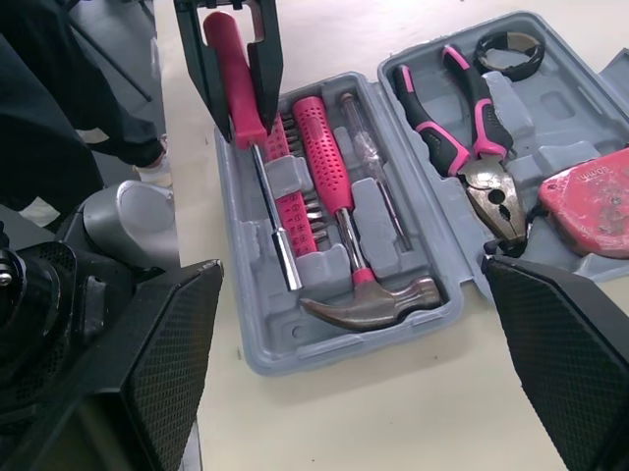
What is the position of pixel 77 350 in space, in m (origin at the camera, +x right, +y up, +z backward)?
(-0.177, -0.085, -0.281)

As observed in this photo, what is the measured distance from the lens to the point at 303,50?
338 millimetres

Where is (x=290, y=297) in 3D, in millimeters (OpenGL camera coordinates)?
(-15, -36, -221)

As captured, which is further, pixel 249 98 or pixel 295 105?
pixel 295 105

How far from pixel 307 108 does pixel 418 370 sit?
189 mm

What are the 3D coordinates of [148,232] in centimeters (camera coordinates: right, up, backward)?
(-17.0, 0.3, -38.9)

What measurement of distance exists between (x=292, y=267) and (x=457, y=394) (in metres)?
0.106

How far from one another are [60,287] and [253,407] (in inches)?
7.16

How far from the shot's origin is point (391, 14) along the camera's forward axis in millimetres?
335

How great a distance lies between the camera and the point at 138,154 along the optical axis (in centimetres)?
108.0

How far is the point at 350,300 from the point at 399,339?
0.113 feet

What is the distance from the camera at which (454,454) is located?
0.177 m

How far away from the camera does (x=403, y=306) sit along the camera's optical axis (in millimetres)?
200

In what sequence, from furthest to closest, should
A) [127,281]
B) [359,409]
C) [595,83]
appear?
[127,281] > [595,83] > [359,409]

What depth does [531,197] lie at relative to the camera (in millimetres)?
219

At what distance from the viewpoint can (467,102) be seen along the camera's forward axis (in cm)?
25.7

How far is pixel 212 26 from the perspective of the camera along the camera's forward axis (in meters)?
0.211

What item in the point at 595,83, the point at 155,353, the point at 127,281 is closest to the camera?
the point at 155,353

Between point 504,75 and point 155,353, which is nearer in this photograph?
point 155,353

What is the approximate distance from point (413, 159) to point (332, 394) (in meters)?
0.145

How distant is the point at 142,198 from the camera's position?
1.292ft

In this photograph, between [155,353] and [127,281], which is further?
[127,281]

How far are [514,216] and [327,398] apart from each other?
0.140m
